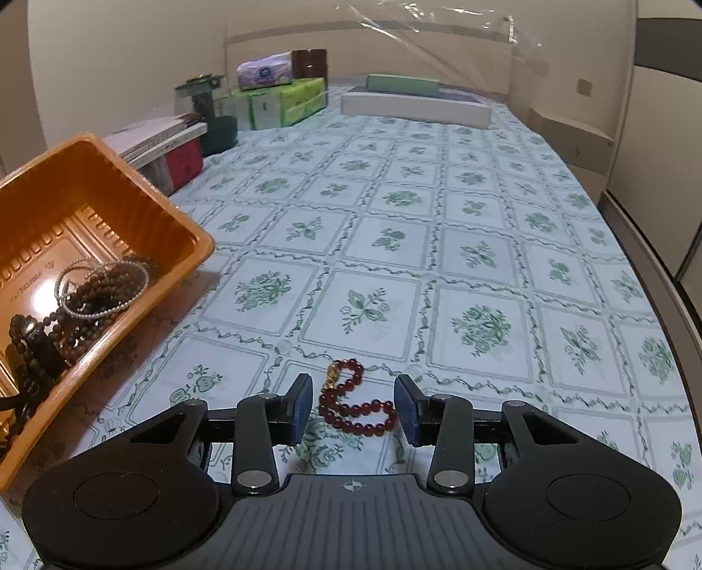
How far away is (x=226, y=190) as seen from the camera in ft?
1.440

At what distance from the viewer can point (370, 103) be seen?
730 millimetres

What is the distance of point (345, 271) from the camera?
0.952 feet

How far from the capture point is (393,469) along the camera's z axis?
0.518 feet

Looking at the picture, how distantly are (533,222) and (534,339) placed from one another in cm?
20.2

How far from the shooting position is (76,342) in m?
0.193

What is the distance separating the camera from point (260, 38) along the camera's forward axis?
60.23 inches

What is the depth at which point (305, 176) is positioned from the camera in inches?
18.14

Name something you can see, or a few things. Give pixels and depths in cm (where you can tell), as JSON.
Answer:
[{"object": "bed", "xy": [487, 261], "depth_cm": 30.2}, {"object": "red bracelet", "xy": [355, 411]}]

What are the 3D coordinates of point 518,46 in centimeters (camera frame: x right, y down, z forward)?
(85.6, -124.0, 124.2)

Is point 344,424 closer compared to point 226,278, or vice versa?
point 344,424

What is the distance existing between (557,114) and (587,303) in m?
1.720

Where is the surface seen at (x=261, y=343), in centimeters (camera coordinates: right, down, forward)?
(-6.3, 4.1, 22.9)

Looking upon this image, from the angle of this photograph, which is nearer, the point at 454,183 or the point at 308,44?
the point at 454,183

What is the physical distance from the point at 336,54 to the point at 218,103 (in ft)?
4.287

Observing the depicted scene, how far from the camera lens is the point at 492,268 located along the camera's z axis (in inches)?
11.56

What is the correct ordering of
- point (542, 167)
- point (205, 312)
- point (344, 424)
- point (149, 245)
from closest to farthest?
1. point (344, 424)
2. point (205, 312)
3. point (149, 245)
4. point (542, 167)

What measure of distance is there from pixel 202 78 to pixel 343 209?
0.446 metres
